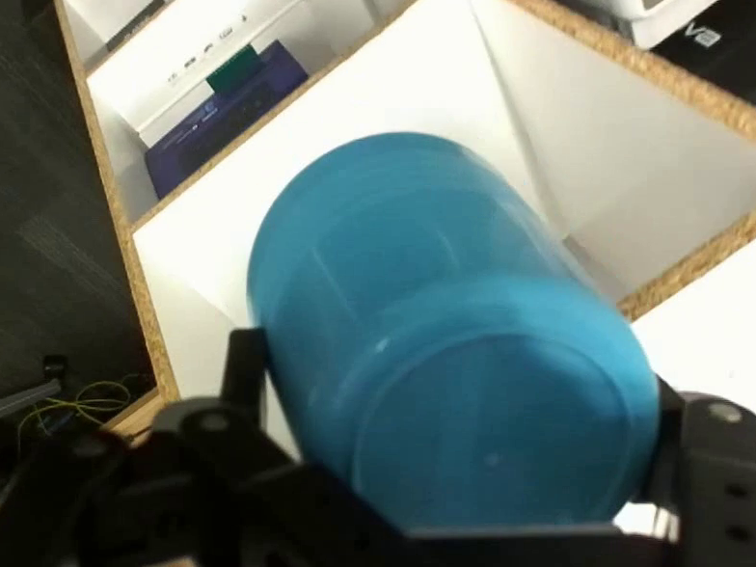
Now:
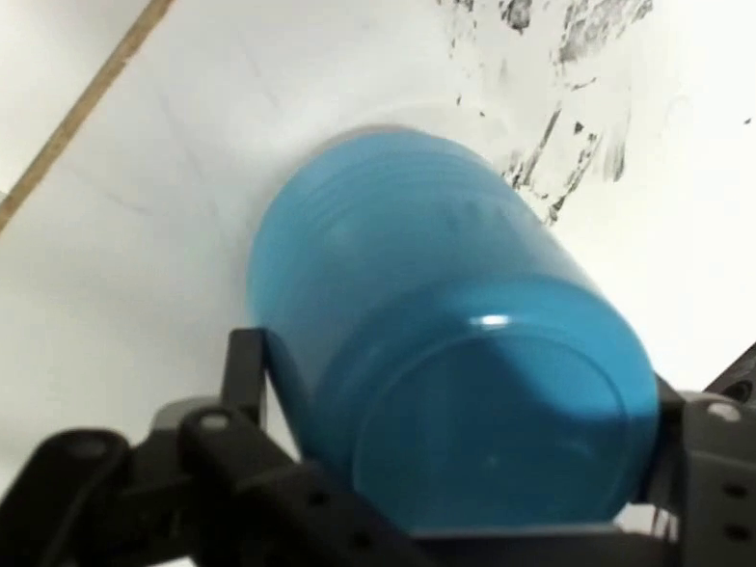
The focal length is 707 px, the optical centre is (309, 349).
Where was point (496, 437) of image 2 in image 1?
moved
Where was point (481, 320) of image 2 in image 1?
moved
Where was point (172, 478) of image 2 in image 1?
on the gripper
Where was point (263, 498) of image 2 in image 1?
on the gripper
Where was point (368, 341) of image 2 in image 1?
moved
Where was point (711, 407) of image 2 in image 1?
on the gripper
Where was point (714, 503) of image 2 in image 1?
on the gripper
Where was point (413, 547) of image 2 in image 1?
on the gripper
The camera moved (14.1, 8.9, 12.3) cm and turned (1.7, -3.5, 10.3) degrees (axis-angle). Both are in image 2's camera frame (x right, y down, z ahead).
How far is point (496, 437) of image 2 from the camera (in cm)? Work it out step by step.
Same point in image 1: it moved, so can't triangulate
Depth by eye ≈ 12.8 cm
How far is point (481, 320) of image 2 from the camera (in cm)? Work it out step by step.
Same point in image 1: it moved, so can't triangulate
Depth by eye ≈ 11.9 cm
